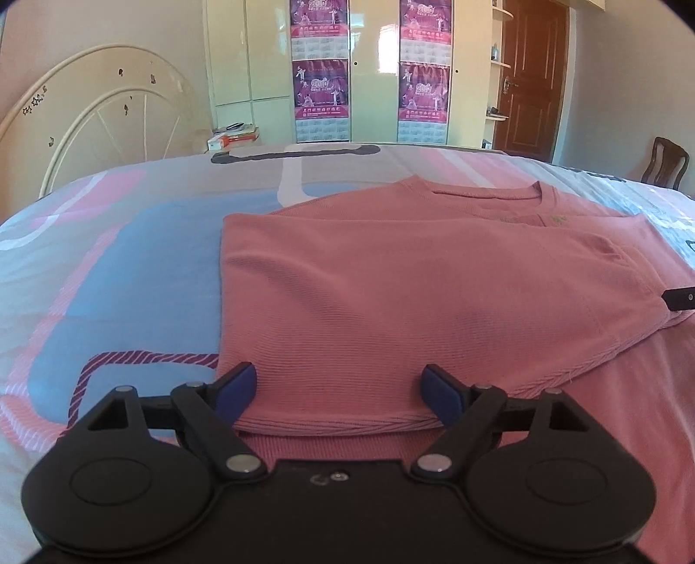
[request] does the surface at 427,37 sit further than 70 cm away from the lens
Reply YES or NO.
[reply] YES
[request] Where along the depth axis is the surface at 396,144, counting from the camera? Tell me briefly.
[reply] Around 45.3 cm.
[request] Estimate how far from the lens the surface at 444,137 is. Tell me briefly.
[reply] Roughly 217.5 cm.
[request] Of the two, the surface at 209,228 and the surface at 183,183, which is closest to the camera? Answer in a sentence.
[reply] The nearer one is the surface at 209,228.
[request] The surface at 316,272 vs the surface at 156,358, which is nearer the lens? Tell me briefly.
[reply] the surface at 156,358
